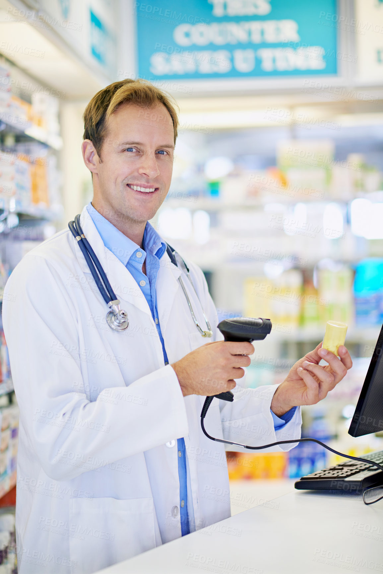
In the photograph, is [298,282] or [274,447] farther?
[298,282]

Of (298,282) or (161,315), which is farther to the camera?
(298,282)

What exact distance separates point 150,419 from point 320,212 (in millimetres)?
2649

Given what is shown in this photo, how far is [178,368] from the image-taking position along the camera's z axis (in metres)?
1.22

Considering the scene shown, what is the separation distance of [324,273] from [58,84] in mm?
2094

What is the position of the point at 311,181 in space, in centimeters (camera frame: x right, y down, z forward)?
(82, -72, 350)

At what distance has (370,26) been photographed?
10.2ft

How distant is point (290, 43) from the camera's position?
10.3 feet

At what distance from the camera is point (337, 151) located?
419 cm

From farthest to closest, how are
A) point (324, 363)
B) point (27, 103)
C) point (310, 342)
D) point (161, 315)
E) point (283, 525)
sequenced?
1. point (310, 342)
2. point (324, 363)
3. point (27, 103)
4. point (161, 315)
5. point (283, 525)

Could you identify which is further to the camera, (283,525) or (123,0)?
(123,0)

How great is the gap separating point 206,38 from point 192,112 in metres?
0.47

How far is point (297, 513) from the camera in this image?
3.87 ft

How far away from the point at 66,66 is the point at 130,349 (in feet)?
6.39

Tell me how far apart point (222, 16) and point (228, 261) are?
60.9 inches

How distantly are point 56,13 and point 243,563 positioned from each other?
240cm

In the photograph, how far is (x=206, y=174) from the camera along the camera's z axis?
12.0ft

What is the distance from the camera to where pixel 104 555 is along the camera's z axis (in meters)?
1.22

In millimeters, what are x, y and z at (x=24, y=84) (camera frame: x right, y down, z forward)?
(-906, -1098, 2754)

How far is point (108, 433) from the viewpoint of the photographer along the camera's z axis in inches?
44.9

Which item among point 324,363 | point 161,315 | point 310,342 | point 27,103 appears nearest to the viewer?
point 161,315

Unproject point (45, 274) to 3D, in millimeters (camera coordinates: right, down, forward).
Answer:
(-363, -31, 1268)

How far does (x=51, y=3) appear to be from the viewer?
2.31 m
